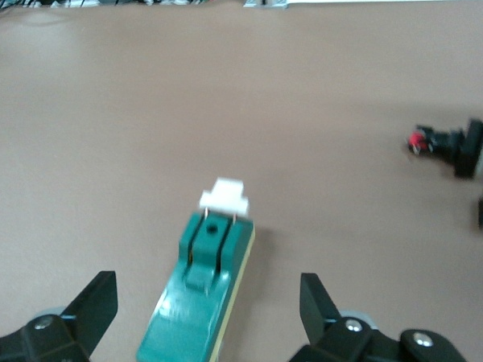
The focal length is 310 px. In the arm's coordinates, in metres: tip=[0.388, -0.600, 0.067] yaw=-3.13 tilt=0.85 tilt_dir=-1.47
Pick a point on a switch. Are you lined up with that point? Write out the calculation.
Switch: at (201, 302)
Going straight down, the gripper lands at: (219, 319)
Offset right in the image ~ -0.012 m
Offset up in the image ~ 0.010 m
Image right, in the arm's axes = (cos(yaw), sin(yaw)) = (cos(-3.13), sin(-3.13)) = (-1.000, -0.012)
Image up, in the arm's axes = (-sin(yaw), cos(yaw)) = (0.012, -1.000)
Move = offset right * image right + offset up * image up = -0.012 * (-1.000, -0.012) + 0.010 * (0.012, -1.000) = (0.012, -0.010) m
Goal = tip + move = (0.388, -0.600) + (0.012, -0.010) = (0.400, -0.610) m
Length of the move = sqrt(0.012**2 + (-0.010)**2) = 0.016 m
Lined up (within 0.02 m)? 0.016 < 0.02, so yes
